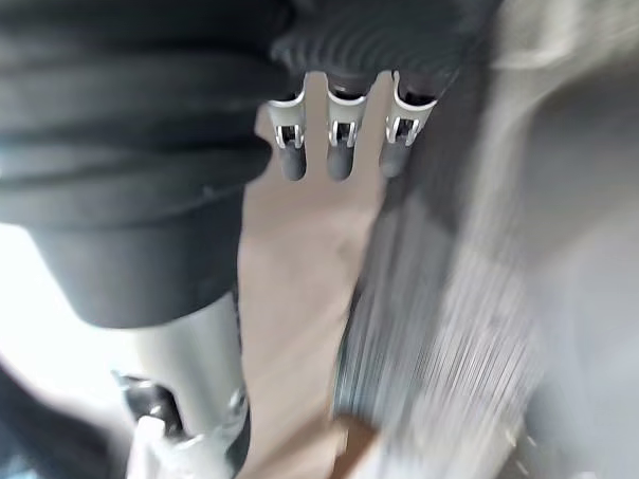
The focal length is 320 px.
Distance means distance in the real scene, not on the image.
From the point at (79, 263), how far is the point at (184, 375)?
0.057 metres
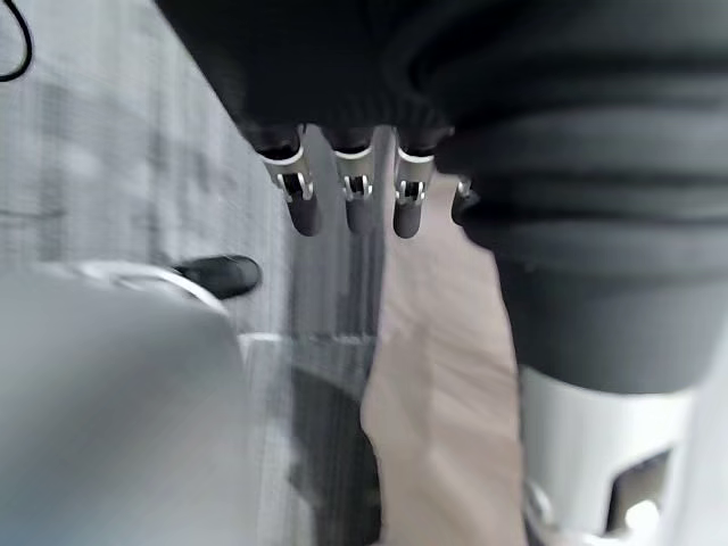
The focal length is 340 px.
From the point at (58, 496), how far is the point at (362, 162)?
0.169 metres
